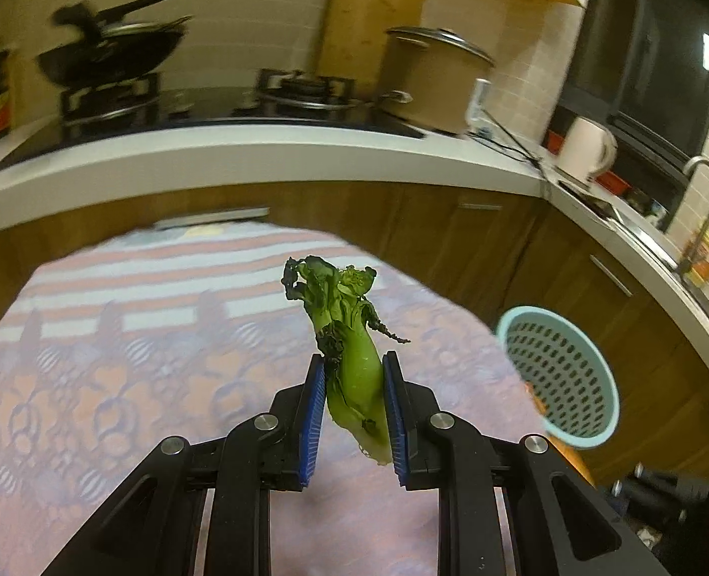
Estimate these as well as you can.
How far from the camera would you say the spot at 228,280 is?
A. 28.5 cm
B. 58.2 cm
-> A. 28.5 cm
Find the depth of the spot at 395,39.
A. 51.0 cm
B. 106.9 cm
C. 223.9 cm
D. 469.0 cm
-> A. 51.0 cm
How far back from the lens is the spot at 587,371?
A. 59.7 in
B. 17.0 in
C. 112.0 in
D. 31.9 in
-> B. 17.0 in
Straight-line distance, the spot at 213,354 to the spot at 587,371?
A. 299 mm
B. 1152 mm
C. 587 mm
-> C. 587 mm
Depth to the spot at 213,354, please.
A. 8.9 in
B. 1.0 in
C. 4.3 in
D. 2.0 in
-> A. 8.9 in
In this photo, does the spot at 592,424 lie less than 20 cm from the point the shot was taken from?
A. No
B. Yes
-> A. No
